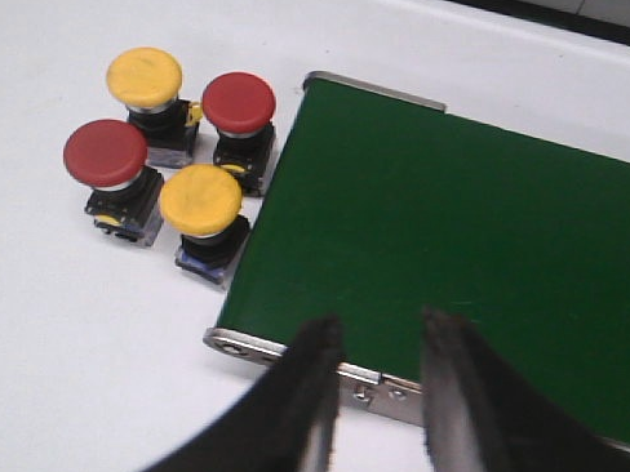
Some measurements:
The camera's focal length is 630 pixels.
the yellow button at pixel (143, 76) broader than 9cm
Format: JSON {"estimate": false}
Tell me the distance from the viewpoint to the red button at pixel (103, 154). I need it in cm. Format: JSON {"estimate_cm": 30.5}
